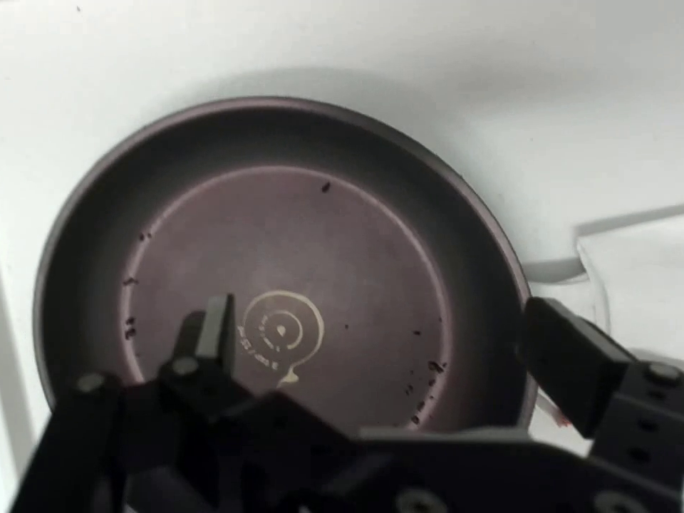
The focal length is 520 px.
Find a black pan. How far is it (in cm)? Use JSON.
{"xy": [268, 200], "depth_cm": 35.9}
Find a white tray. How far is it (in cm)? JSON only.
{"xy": [563, 97], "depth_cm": 31.3}
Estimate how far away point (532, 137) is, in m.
0.32
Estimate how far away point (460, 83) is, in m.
0.32
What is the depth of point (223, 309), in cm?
14.5
